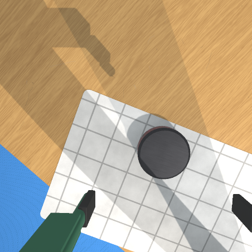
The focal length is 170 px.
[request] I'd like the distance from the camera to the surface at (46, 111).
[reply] It's 31.2 centimeters away.
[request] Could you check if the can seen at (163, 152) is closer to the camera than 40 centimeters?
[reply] Yes.
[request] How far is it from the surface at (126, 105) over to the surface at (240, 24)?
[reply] Roughly 23.2 centimeters.
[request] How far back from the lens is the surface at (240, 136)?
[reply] The depth is 29.8 centimeters.
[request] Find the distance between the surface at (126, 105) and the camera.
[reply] I'd estimate 30.2 centimeters.
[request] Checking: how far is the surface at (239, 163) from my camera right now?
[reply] About 30.3 centimeters.
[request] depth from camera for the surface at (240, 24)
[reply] Close to 27.8 centimeters.
